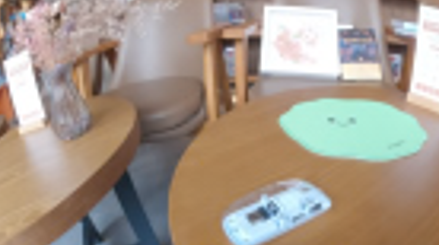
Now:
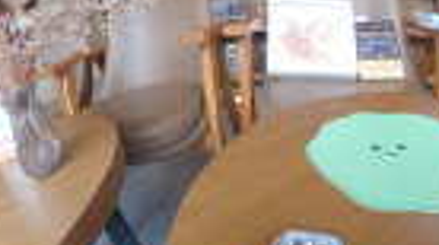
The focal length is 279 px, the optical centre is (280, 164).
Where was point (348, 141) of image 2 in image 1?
[311, 116]
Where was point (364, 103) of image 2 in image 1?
[331, 92]
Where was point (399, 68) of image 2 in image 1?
[376, 71]
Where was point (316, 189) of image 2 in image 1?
[282, 142]
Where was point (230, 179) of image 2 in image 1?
[222, 136]
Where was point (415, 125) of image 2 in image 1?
[368, 108]
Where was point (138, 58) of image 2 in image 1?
[146, 55]
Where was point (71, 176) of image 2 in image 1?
[97, 136]
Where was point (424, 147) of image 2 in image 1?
[371, 122]
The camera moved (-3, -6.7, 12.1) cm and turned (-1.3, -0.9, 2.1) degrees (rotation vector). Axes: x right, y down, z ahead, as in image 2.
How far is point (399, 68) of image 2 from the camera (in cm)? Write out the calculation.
Same point in image 1: (376, 71)
Lens distortion: too large to triangulate
Depth ≈ 83.3 cm
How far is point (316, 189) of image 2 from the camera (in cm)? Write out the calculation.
Same point in image 1: (282, 142)
Lens distortion: small
Without the rotation = (282, 142) rotated by (1.3, 0.9, -2.1) degrees = (285, 135)
Disparity in y = 135 − 189 = -54 px
Pixels from centre = 135 − 164 = -29 px
Depth = (focal length × move down − pixels from centre × move ahead) ÷ disparity = (279 × (-6.7) − (-29) × 12.1) ÷ (-54) = (-1869.3 − (-350.9)) ÷ (-54) = -1518.4 ÷ (-54) = 28.1 cm
